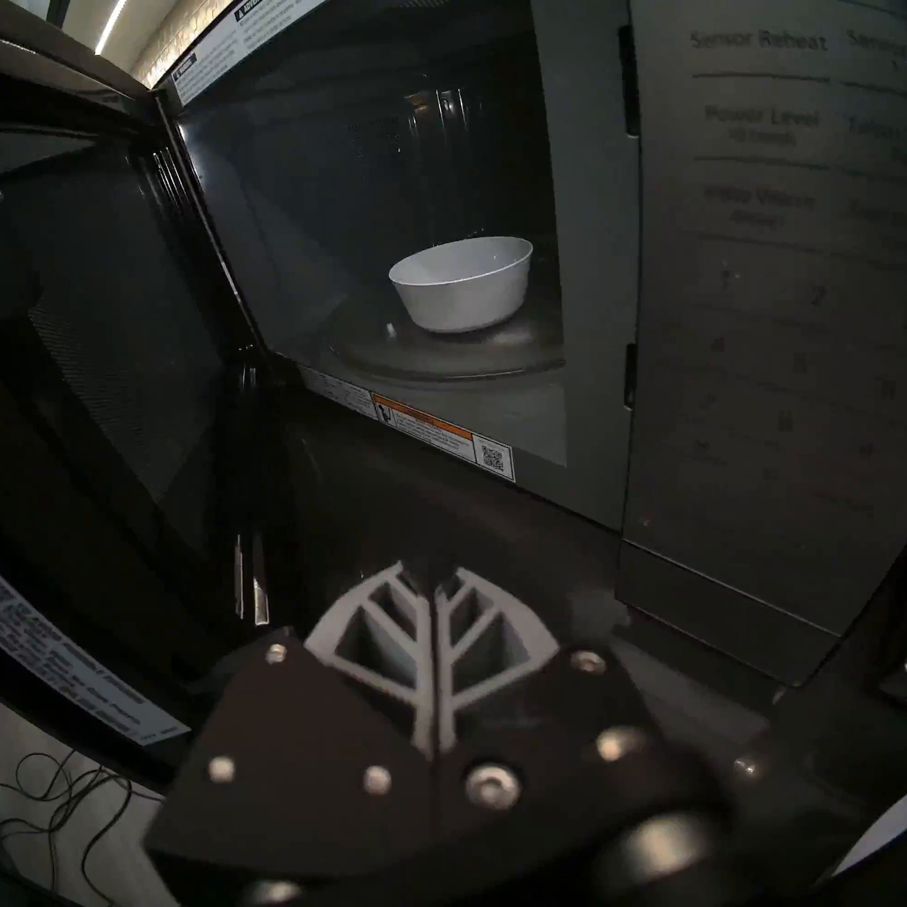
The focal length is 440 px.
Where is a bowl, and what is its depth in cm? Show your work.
Pixel: (461, 284)
Edge pixels: (401, 299), (529, 272)
Apparent size = sqrt((529 - 401)**2 + (299 - 272)**2) = 131 px
Real size ~ 10.0 cm
Depth = focal length * real size / apparent size = 440 * 10.0 / 131 = 33.6 cm
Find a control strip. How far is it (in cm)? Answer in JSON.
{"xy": [801, 286], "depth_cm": 8.5}
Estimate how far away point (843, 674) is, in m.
0.153
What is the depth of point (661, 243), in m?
0.103
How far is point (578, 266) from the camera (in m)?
0.163
